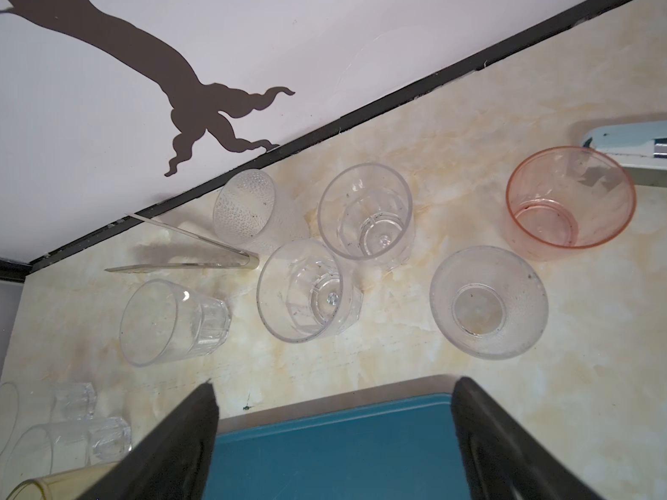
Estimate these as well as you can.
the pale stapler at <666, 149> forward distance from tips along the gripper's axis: 0.177 metres.
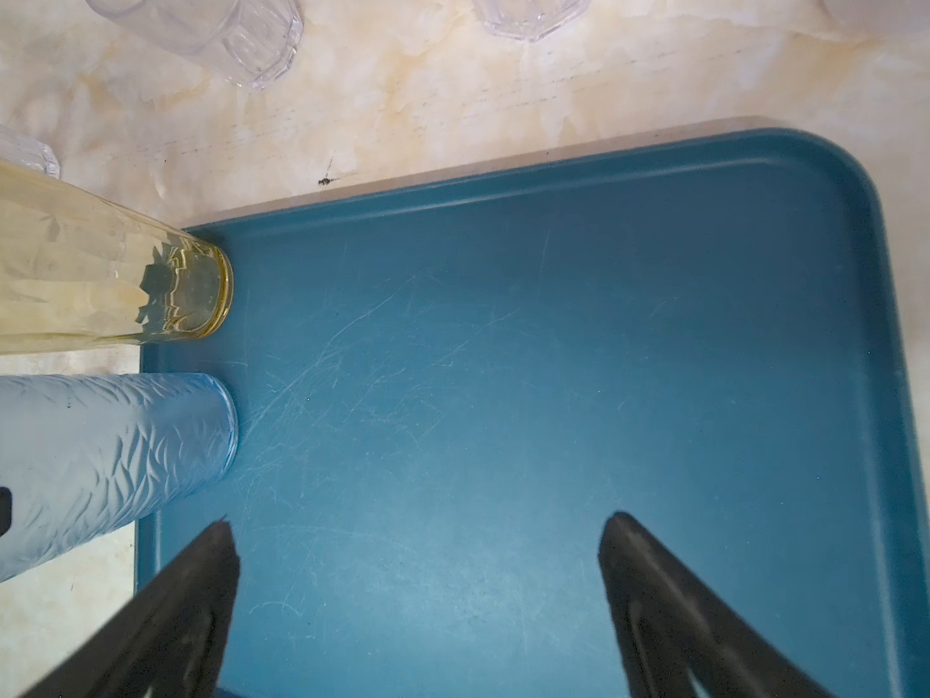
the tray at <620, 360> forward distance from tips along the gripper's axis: 0.101 metres.
